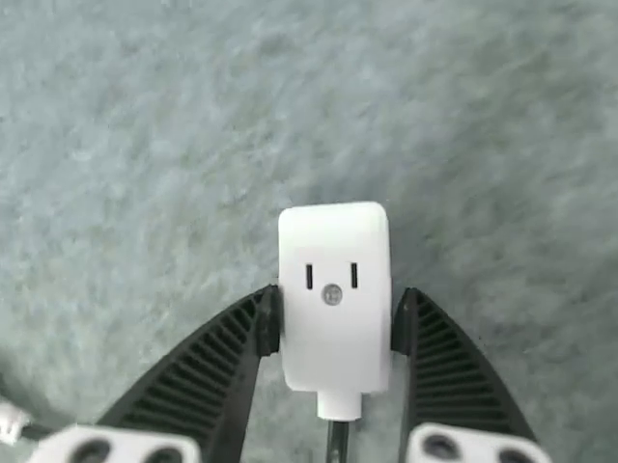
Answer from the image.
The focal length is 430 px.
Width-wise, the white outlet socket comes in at 1.1 inches.
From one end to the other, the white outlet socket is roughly 2.4 inches.
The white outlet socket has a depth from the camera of 4.6 inches.
